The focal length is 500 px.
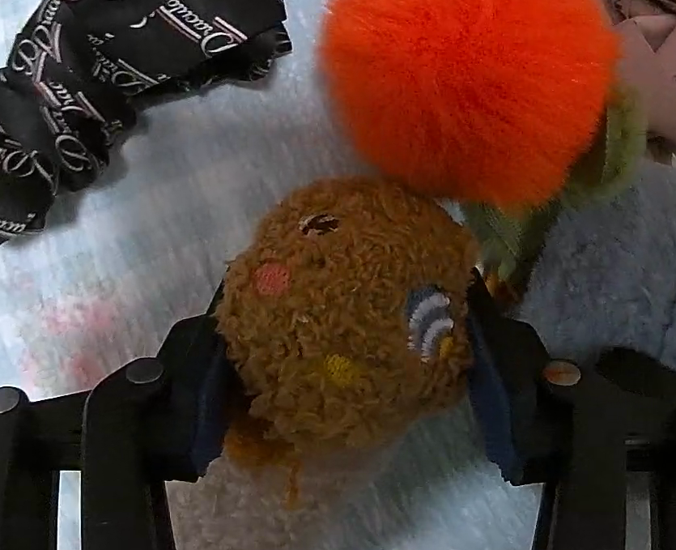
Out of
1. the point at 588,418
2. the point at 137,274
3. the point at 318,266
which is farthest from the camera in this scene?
the point at 137,274

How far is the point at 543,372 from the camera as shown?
0.264 feet

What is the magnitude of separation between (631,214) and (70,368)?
14.0cm

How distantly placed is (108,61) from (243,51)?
0.033 m

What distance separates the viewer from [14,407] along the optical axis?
71 millimetres

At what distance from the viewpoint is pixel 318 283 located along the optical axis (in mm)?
88

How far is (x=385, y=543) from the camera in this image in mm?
119

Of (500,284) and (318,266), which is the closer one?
(318,266)

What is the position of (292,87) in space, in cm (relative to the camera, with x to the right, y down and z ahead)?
(-1.2, -4.6, 11.8)

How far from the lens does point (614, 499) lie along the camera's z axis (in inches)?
2.13

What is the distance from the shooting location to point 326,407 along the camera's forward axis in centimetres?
8.7

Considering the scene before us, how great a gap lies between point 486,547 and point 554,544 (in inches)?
3.40

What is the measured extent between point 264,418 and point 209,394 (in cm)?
1.7

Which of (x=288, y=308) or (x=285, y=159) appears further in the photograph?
(x=285, y=159)

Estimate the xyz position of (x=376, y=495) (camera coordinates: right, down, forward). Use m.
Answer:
(0.009, 0.057, 0.120)

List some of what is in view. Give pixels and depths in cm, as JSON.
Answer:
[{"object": "brown curly plush toy", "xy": [346, 313], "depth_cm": 8.7}]

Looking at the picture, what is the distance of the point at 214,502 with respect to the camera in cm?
11.3

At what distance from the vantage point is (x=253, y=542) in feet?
0.374
